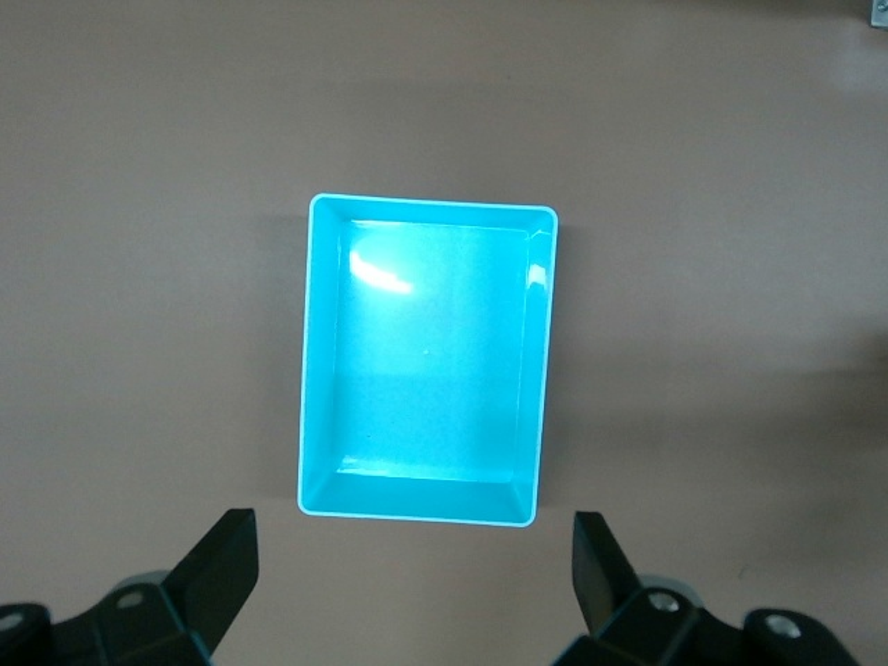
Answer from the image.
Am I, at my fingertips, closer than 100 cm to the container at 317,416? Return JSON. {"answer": true}
